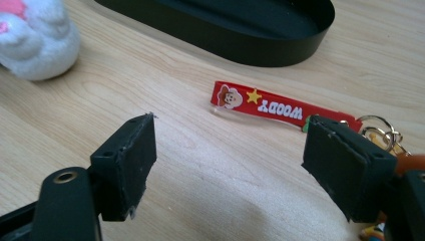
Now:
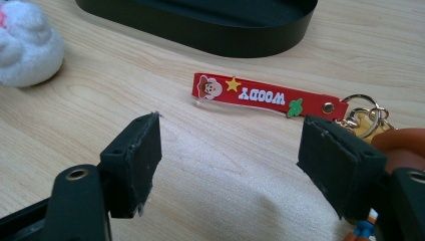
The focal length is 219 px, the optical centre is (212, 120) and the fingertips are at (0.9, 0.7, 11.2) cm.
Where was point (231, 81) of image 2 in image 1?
[252, 93]
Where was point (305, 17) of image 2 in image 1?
[321, 32]
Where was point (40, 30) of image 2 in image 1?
[60, 24]
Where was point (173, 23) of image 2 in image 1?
[192, 26]
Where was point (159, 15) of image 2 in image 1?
[178, 16]
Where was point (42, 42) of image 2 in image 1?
[61, 37]
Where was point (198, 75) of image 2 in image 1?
[220, 84]
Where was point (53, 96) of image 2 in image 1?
[67, 93]
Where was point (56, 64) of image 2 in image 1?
[72, 59]
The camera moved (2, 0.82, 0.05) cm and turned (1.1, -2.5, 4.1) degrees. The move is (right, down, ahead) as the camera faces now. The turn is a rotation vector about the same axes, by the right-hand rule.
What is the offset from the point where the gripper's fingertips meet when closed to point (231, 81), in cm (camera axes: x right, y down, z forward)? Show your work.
Same point in image 1: (252, 93)
Lens distortion: small
With the camera's turn undone = (252, 93) rotated by (-1.1, 2.5, -4.1) degrees = (260, 94)
Disparity in x = 260 - 231 = 29 px
Pixels from centre = 260 - 212 = 48 px
Depth = (focal length * move right - pixels from centre * move ahead) / disparity = (219 * 2 - 48 * 0.05) / 29 = (438 - 2.4) / 29 = 435.6 / 29 = 15.0 cm
Right of the camera = (x - centre x) * depth / focal length = (231 - 212) * 15.0 / 219 = 1.3 cm
Down from the camera = (y - centre y) * depth / focal length = (81 - 120) * 15.0 / 219 = -2.7 cm
From the fingertips = (right, down, depth) - fingertips = (1.3, -2.7, 15.0) - (0.9, 0.7, 11.2) = (0.4, -3.4, 3.8) cm
Is that point where the fingertips would close? no
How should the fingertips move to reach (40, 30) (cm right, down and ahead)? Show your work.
Same point in image 1: (60, 24)
Lens distortion: small
With the camera's turn undone = (60, 24) rotated by (-1.1, 2.5, -4.1) degrees = (69, 42)
Disparity in x = 69 - 40 = 29 px
Pixels from centre = 69 - 212 = -143 px
Depth = (focal length * move right - pixels from centre * move ahead) / disparity = (219 * 2 - (-143) * 0.05) / 29 = (438 - (-7.15)) / 29 = 445.15 / 29 = 15.3 cm
Right of the camera = (x - centre x) * depth / focal length = (40 - 212) * 15.3 / 219 = -12.0 cm
Down from the camera = (y - centre y) * depth / focal length = (30 - 120) * 15.3 / 219 = -6.3 cm
From the fingertips = (right, down, depth) - fingertips = (-12.0, -6.3, 15.3) - (0.9, 0.7, 11.2) = (-12.9, -7.0, 4.1) cm
Is that point where the fingertips would close? no
